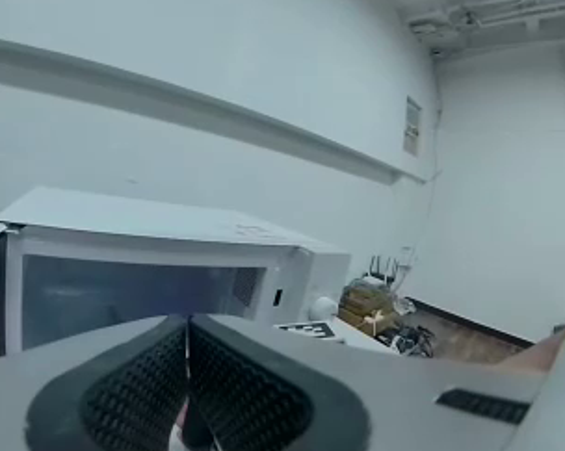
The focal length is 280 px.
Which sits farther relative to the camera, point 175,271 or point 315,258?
point 175,271

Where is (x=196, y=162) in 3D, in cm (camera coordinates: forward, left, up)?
(144.5, 45.7, 34.2)

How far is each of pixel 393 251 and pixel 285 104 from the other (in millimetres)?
2359

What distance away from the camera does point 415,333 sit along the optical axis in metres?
2.318

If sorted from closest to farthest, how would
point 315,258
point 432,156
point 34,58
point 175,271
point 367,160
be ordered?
point 315,258 → point 175,271 → point 34,58 → point 367,160 → point 432,156

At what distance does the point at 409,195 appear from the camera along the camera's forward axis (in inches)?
133.53

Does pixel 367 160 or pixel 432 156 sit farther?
pixel 432 156

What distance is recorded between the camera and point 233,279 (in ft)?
1.373

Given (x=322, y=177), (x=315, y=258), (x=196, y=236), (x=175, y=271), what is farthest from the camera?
(x=322, y=177)

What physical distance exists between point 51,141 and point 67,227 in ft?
3.669

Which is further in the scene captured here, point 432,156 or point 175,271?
point 432,156

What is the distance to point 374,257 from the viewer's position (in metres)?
3.053

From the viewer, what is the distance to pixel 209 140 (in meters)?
1.472

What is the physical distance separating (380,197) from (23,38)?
9.911ft

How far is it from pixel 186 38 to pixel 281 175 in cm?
107.5

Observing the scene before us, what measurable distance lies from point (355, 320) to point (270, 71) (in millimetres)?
2144

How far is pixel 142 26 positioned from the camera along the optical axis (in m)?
0.937

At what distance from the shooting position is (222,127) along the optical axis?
59.60 inches

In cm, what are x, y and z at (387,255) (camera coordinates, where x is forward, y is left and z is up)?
(326.5, -116.5, -33.7)

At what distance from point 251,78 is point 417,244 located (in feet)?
9.622

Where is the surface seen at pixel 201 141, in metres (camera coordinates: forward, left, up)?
(1.442, 0.426, 0.457)

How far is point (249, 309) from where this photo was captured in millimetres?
382

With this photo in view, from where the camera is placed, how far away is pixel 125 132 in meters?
1.133
